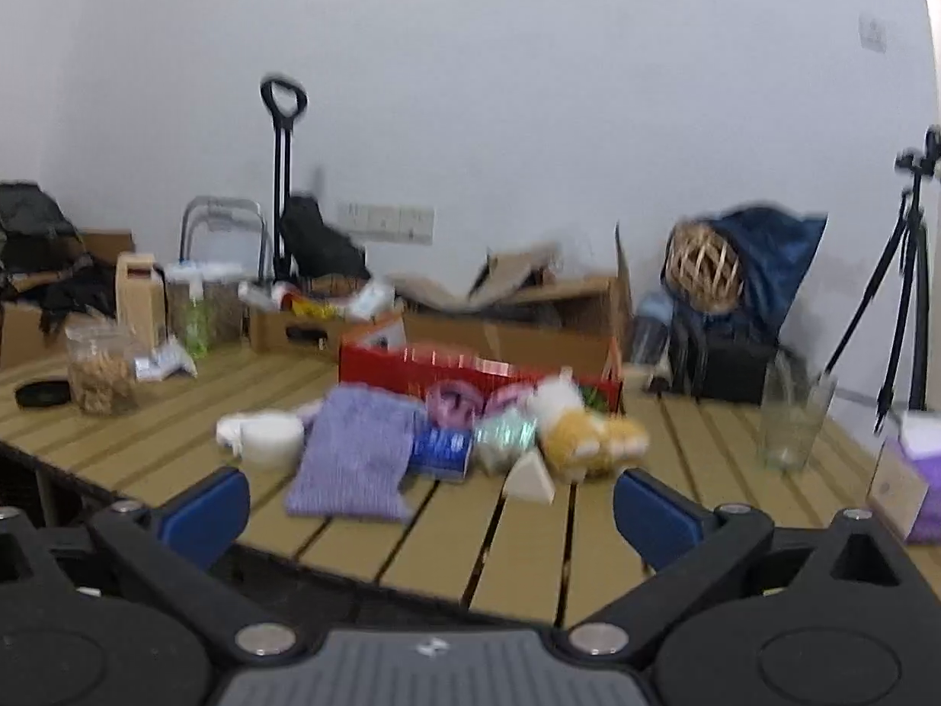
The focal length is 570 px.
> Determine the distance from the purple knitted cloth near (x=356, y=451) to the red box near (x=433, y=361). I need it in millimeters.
198 mm
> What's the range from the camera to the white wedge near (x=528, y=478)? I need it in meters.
0.459 m
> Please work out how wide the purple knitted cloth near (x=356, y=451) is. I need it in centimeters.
8.5 cm
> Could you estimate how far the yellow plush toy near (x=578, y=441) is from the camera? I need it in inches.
18.7 in
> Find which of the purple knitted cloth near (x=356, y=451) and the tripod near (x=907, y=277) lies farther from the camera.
The tripod
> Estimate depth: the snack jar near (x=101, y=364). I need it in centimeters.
53.4 cm
